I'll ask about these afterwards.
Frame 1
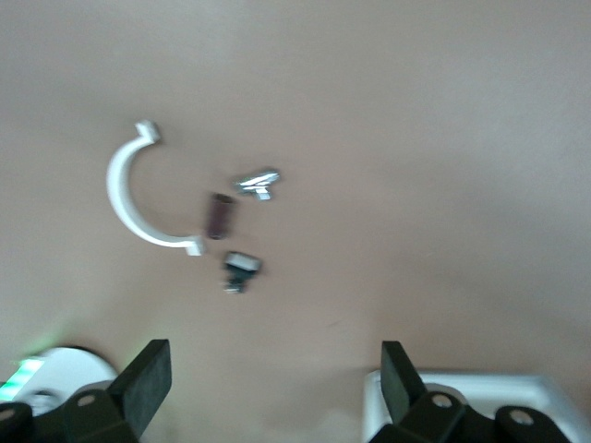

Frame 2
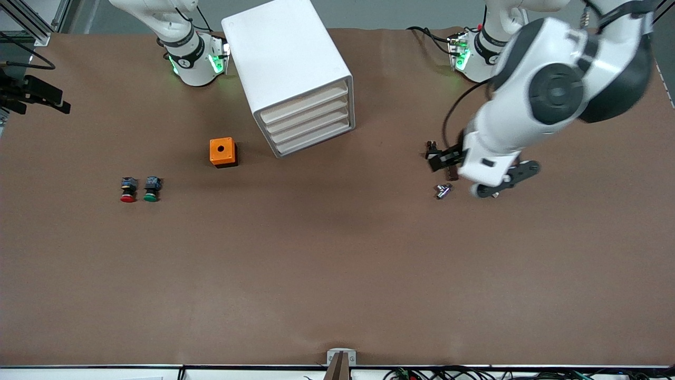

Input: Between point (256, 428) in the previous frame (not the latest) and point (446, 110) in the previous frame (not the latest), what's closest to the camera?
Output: Point (446, 110) in the previous frame (not the latest) is closest.
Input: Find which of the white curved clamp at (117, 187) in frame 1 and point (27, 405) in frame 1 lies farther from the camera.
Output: It would be the white curved clamp at (117, 187) in frame 1.
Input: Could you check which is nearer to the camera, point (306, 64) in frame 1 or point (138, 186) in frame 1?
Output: Point (306, 64) in frame 1, by the look of it.
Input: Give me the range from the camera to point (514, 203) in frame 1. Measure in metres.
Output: That's 0.483 m.
